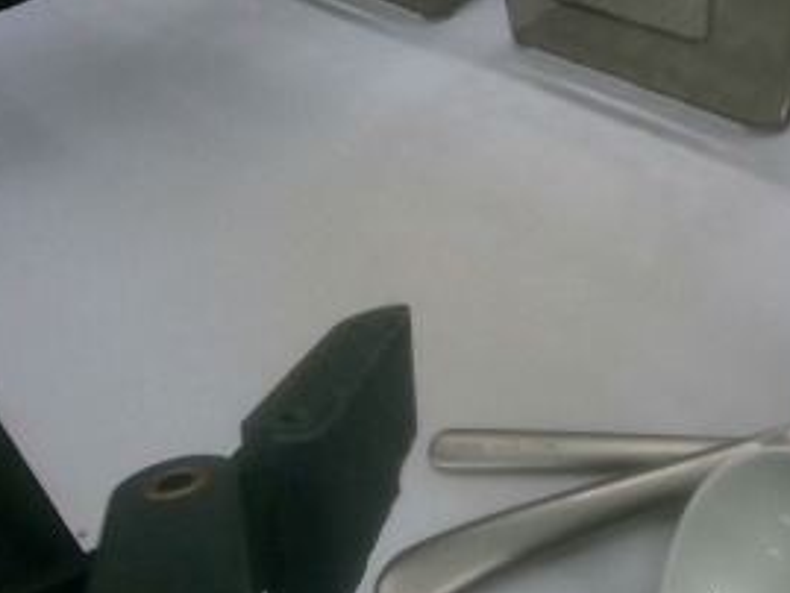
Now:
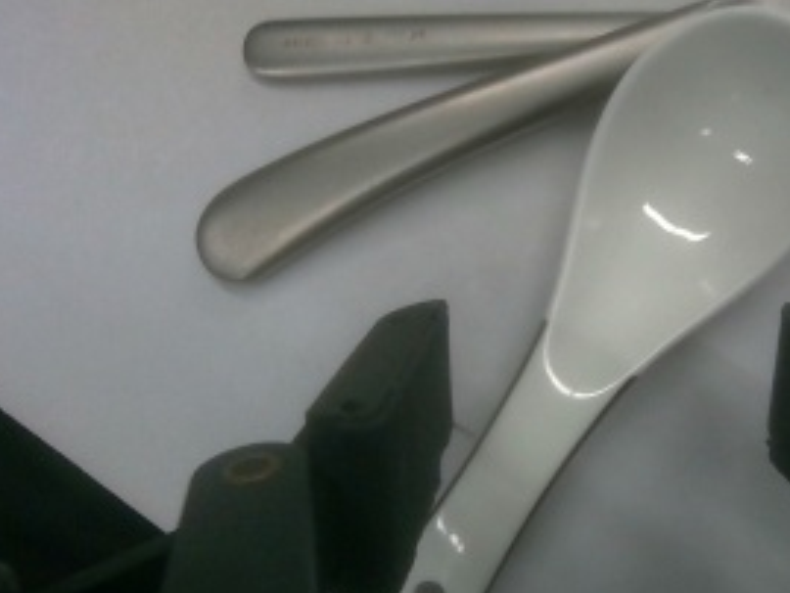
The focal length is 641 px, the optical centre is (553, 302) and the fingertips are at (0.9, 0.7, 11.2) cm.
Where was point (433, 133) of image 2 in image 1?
[557, 519]
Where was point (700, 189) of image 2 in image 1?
[757, 587]
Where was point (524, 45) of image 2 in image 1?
[628, 457]
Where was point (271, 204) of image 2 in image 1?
[432, 566]
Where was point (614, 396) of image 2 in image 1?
out of view
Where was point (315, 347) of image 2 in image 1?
out of view
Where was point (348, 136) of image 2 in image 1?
[494, 518]
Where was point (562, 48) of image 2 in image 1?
[655, 460]
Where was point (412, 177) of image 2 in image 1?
[539, 553]
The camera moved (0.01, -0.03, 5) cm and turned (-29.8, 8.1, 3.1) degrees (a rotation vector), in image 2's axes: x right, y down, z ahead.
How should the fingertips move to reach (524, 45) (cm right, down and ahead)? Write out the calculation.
Same point in image 1: (628, 457)
Lens distortion: small
With the camera's turn undone = (628, 457) rotated by (29.8, -8.1, -3.1) degrees = (534, 114)
Disparity in y = 114 − 45 = 69 px
Pixels from centre = 114 − 302 = -188 px
Depth = (focal length × move down − pixels from centre × move ahead) / disparity = (641 × (-0.03) − (-188) × 5) / 69 = (-19.23 − (-940)) / 69 = 920.77 / 69 = 13.3 cm
Right of the camera = (x − centre x) × depth / focal length = (524 − 553) × 13.3 / 641 = -0.6 cm
Down from the camera = (y − centre y) × depth / focal length = (45 − 302) × 13.3 / 641 = -5.3 cm
From the fingertips = (right, down, depth) − fingertips = (-0.6, -5.3, 13.3) − (0.9, 0.7, 11.2) = (-1.5, -6.0, 2.1) cm
Between the fingers? no
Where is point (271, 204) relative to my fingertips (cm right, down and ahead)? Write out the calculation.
Same point in image 1: (432, 566)
Lens distortion: small
With the camera's turn undone = (432, 566) rotated by (29.8, -8.1, -3.1) degrees = (351, 229)
Disparity in x = 351 − 271 = 80 px
Pixels from centre = 351 − 553 = -202 px
Depth = (focal length × move right − pixels from centre × move ahead) / disparity = (641 × 0.01 − (-202) × 5) / 80 = (6.41 − (-1010)) / 80 = 1016.41 / 80 = 12.7 cm
Right of the camera = (x − centre x) × depth / focal length = (271 − 553) × 12.7 / 641 = -5.6 cm
Down from the camera = (y − centre y) × depth / focal length = (204 − 302) × 12.7 / 641 = -1.9 cm
From the fingertips = (right, down, depth) − fingertips = (-5.6, -1.9, 12.7) − (0.9, 0.7, 11.2) = (-6.5, -2.6, 1.5) cm
Between the fingers? no
